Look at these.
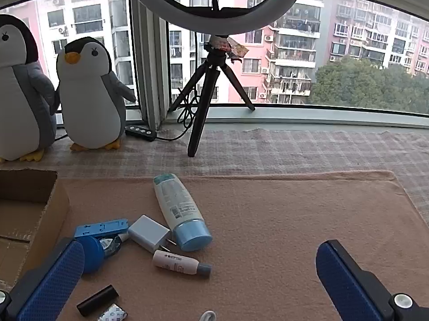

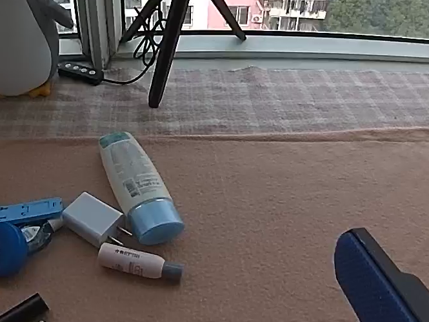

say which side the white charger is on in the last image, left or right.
Left
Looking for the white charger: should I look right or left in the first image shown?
Left
